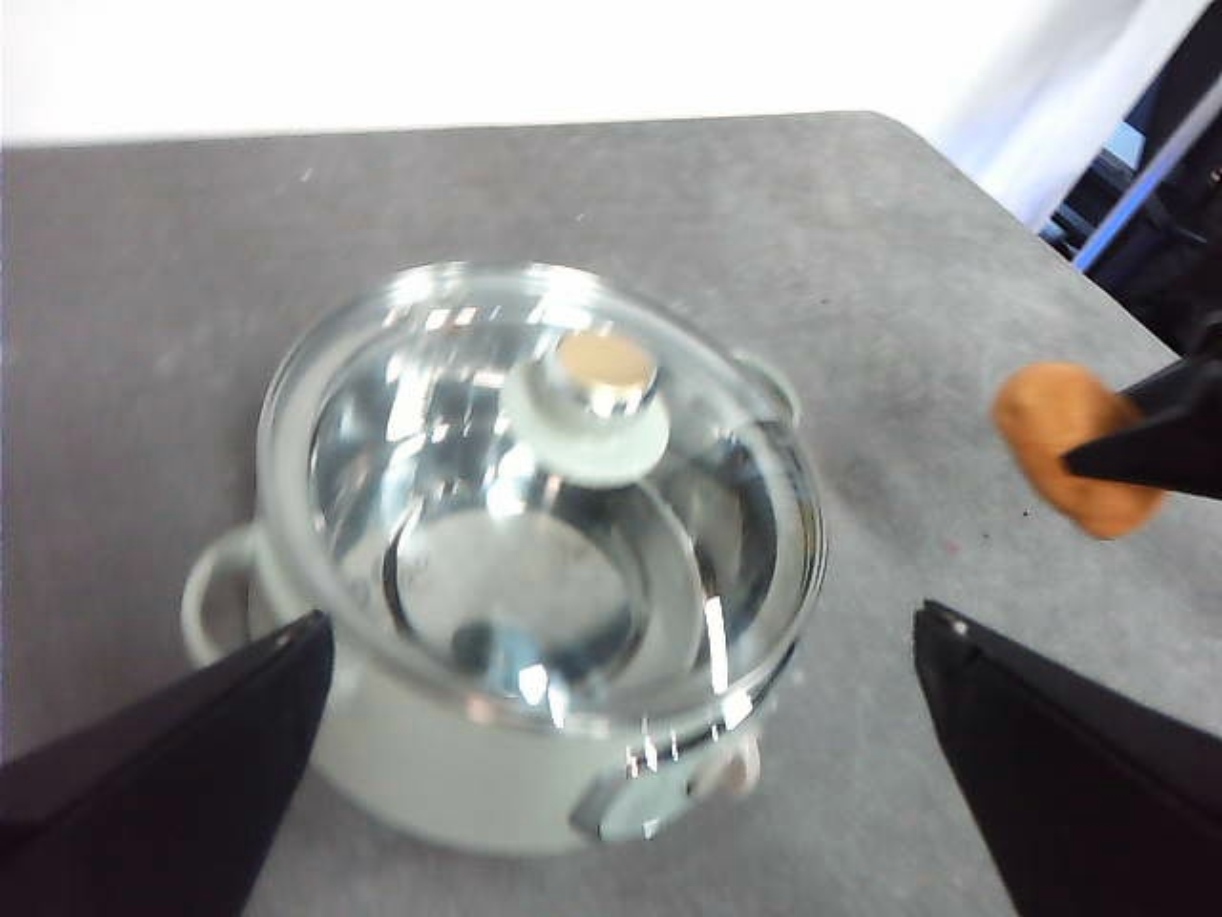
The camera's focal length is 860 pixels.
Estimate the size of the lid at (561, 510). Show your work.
True span ≈ 23.4 cm
Endpoints: (289, 357), (792, 639)
Span in the image = √((792 - 289)² + (639 - 357)²) = 577 px
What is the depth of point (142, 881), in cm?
8.7
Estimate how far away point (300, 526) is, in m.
0.314
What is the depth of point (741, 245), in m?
0.792
